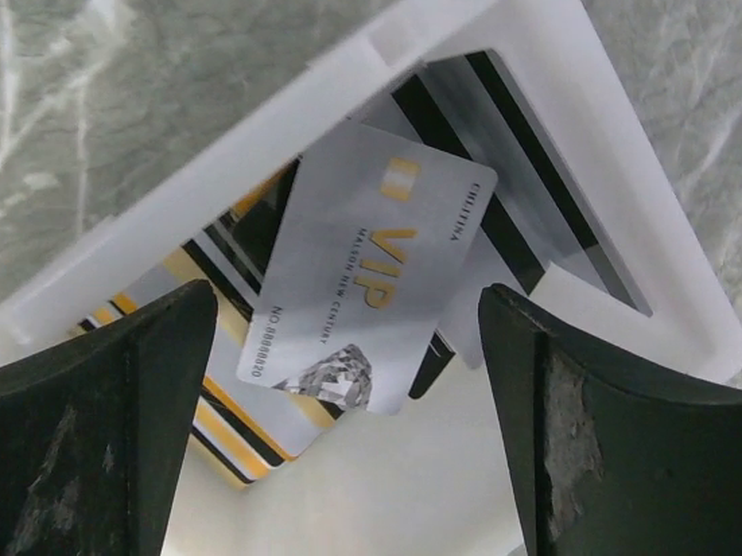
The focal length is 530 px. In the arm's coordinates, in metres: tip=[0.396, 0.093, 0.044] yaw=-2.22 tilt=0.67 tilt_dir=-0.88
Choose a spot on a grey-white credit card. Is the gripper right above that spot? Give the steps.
Grey-white credit card: at (385, 209)
Going straight down, the gripper lands at: (351, 278)
Offset right in the picture: about 0.010 m
Offset up in the picture: about 0.021 m
Picture right, in the arm's axes = (cos(yaw), sin(yaw)) = (cos(-2.22), sin(-2.22)) = (-0.605, -0.797)
Picture up, in the arm's axes = (-sin(yaw), cos(yaw)) = (0.797, -0.605)
Move = offset right * picture right + offset up * picture up = 0.010 * (-0.605, -0.797) + 0.021 * (0.797, -0.605) = (0.011, -0.021) m
New position = tip + move = (0.396, 0.093) + (0.011, -0.021) = (0.407, 0.072) m
Length of the move = sqrt(0.011^2 + (-0.021)^2) = 0.024 m
Lined up (within 0.02 m)? 0.024 >= 0.02, so no
